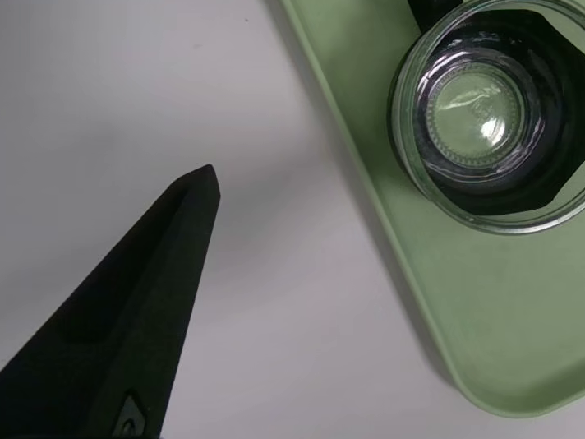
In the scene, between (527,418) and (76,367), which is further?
(527,418)

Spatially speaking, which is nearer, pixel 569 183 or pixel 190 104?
pixel 569 183

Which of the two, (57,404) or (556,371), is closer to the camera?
(57,404)

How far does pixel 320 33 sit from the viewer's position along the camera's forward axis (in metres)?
0.203

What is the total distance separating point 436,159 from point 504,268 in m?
0.056

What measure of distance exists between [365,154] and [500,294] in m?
0.083

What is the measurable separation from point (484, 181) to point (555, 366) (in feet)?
0.304

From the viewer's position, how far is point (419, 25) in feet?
0.637

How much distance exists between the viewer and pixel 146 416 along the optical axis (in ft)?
0.286

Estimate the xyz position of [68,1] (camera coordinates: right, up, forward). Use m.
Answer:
(-0.083, 0.082, 0.210)

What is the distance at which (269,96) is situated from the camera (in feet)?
0.691

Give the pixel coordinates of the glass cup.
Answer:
(509, 108)

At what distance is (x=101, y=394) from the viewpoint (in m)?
0.073

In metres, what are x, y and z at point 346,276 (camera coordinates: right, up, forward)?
(0.023, -0.024, 0.222)

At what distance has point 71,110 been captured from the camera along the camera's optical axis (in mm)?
217

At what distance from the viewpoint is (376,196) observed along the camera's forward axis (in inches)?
8.23

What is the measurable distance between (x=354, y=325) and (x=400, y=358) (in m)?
0.025

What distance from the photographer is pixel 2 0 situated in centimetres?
21.1
